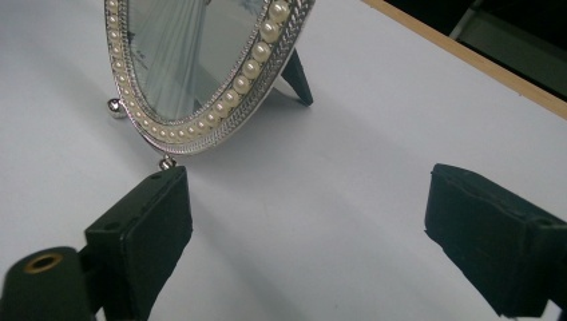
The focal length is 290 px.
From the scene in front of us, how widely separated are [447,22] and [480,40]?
7.27 inches

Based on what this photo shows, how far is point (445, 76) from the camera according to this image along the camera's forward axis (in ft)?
1.016

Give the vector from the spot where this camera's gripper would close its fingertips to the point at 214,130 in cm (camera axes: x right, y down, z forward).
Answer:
(-4.0, -2.0, 1.9)

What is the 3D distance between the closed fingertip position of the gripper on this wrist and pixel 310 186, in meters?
0.072

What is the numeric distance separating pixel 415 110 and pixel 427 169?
2.65 inches

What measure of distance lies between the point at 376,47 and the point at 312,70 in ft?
0.332

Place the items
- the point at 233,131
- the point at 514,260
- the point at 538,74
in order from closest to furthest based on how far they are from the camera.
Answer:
1. the point at 514,260
2. the point at 233,131
3. the point at 538,74

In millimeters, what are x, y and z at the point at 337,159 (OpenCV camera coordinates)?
(38, 0, 202)

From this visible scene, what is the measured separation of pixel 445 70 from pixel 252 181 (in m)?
0.270

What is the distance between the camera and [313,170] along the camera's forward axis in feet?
0.628

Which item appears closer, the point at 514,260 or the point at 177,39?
the point at 514,260

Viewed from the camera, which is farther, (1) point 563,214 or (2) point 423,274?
(1) point 563,214

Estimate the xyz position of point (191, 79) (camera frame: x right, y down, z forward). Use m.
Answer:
(-0.044, -0.039, 0.139)

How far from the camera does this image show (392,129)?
23.6cm

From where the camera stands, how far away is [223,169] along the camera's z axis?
0.579ft

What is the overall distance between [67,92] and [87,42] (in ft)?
0.188

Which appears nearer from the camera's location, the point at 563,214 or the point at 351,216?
the point at 351,216

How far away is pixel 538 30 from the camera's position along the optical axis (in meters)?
1.336

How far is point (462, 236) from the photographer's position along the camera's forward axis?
0.258 ft

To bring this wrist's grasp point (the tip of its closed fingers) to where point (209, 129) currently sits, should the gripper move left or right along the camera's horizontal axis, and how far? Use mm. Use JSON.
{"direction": "left", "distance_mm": 43}

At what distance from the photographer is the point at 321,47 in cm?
28.9

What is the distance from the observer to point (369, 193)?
19.1 cm

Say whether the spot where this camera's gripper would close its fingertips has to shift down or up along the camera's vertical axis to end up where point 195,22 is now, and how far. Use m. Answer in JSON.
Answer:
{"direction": "up", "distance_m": 0.069}

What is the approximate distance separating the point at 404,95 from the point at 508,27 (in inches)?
60.06

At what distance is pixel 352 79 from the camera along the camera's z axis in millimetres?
266

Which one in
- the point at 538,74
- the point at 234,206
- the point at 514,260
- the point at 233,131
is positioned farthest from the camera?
the point at 538,74

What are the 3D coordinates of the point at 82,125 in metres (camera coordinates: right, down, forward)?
(-0.120, -0.021, 0.173)
